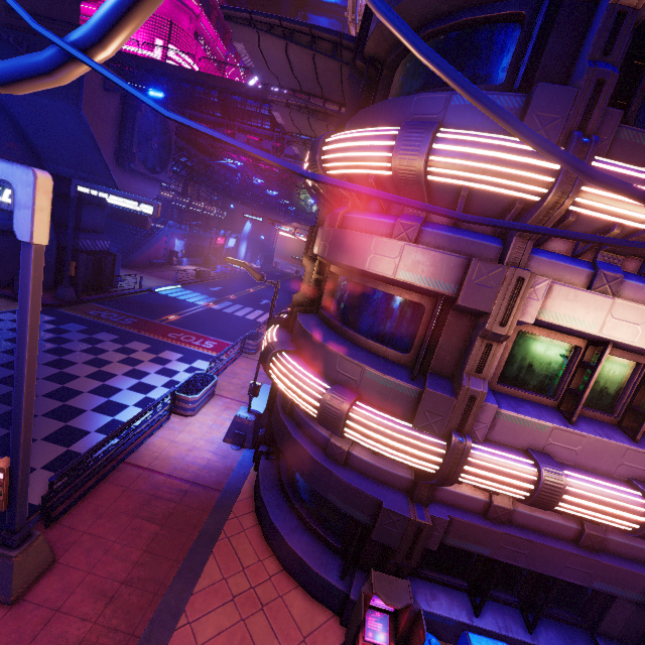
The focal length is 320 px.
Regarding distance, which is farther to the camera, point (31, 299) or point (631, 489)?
point (631, 489)

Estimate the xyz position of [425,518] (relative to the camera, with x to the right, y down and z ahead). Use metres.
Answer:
(1.91, 3.62, 5.96)

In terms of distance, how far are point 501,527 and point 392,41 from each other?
10.1 metres

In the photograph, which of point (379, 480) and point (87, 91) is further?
point (87, 91)

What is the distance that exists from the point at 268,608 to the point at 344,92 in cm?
1491

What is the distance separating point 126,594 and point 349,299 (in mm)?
7322

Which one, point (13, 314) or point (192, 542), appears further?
point (13, 314)

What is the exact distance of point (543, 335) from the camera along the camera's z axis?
5.91m

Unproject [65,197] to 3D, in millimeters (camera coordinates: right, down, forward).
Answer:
(-17029, -8298, 21328)

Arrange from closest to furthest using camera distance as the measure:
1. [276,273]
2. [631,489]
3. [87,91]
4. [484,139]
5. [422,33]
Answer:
[484,139]
[631,489]
[422,33]
[87,91]
[276,273]

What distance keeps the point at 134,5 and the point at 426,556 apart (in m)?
9.74

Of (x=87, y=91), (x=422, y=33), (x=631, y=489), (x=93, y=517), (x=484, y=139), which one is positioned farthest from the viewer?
(x=87, y=91)

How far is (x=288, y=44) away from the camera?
9.62 m

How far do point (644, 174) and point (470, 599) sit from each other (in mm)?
8615

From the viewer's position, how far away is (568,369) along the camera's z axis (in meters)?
6.08

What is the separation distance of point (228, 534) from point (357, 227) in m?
7.90

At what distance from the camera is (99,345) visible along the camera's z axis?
16.0 metres

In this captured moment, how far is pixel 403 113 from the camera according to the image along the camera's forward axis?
18.2ft

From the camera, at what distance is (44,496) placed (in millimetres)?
6656

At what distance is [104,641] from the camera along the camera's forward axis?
5.48 m

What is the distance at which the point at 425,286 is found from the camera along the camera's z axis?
542 cm

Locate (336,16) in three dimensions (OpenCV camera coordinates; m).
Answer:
(2.82, -63.37, 66.81)

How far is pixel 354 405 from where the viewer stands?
232 inches
